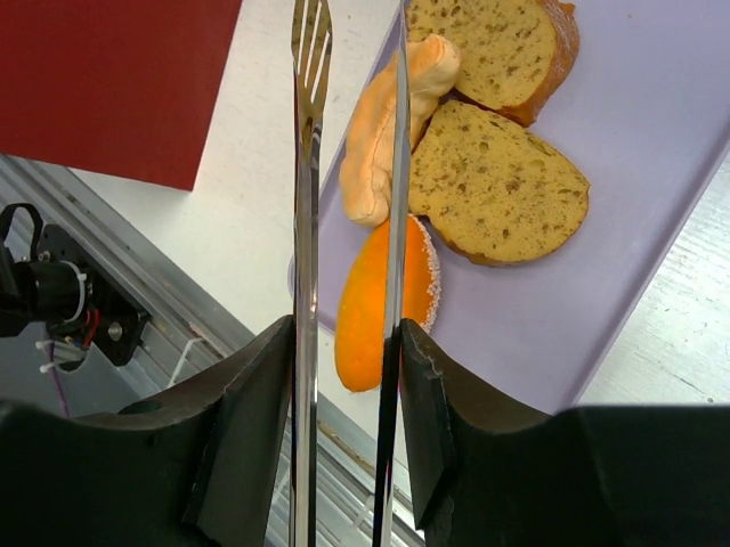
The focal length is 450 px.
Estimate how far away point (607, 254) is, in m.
0.262
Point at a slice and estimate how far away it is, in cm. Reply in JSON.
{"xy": [500, 194], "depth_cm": 26.7}
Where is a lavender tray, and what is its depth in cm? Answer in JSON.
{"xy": [640, 113], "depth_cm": 25.5}
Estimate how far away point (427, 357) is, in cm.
10.7
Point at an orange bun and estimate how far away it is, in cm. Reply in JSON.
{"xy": [361, 313], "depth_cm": 27.9}
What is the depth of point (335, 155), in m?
0.335
